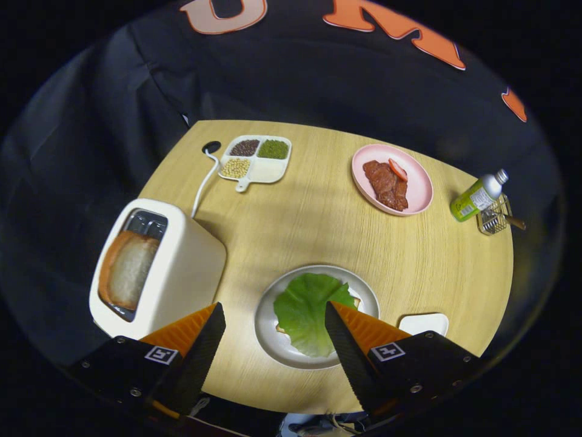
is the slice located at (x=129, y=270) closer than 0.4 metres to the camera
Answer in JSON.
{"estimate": true}
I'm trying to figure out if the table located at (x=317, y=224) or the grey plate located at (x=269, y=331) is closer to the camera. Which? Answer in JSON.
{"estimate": "grey plate"}
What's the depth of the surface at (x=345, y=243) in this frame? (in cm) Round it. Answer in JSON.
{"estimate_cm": 35}
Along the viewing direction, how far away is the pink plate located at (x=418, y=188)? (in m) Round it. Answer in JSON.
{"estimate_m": 0.40}
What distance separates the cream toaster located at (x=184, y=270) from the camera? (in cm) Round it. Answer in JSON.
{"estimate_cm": 20}
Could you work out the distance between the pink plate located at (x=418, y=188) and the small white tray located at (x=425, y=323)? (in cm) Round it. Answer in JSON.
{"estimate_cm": 33}
